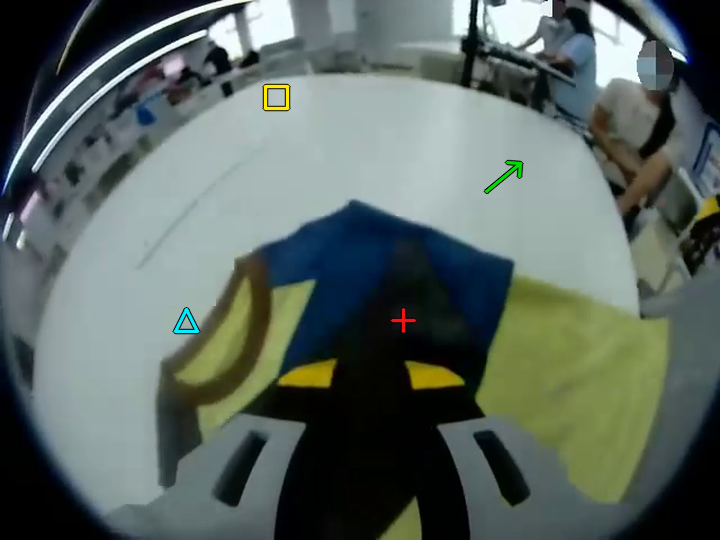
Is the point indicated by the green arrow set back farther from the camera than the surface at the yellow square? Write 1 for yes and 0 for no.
0

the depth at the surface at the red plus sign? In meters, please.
Approx. 0.149 m.

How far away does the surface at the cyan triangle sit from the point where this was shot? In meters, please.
Approx. 0.166 m.

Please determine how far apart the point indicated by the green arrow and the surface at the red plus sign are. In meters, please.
Approx. 0.278 m.

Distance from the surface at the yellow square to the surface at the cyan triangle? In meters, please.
Approx. 0.611 m.

